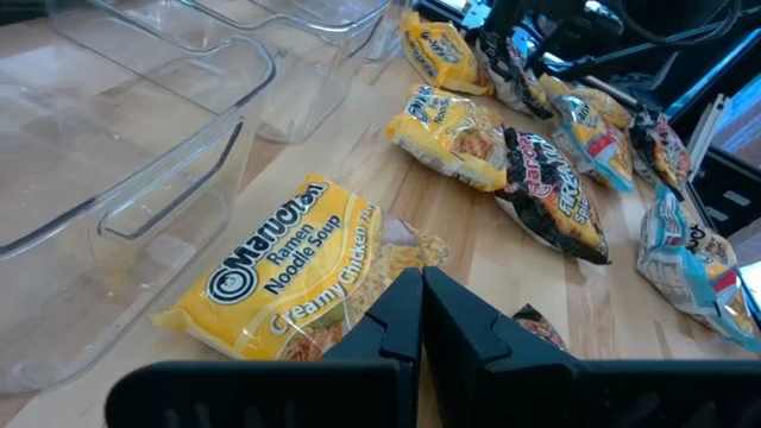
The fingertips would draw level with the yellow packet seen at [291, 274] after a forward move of 8.1 centimetres.
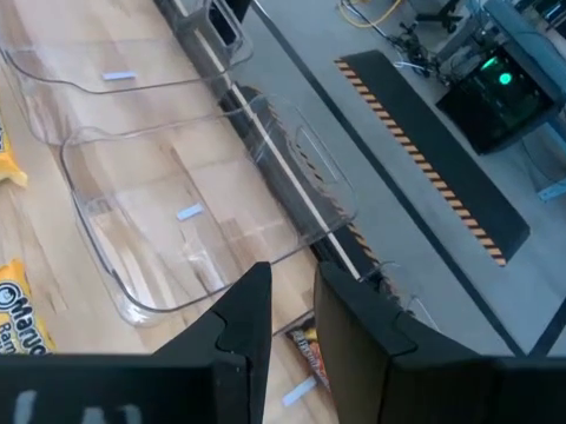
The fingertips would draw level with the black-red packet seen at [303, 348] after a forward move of 23.6 centimetres.
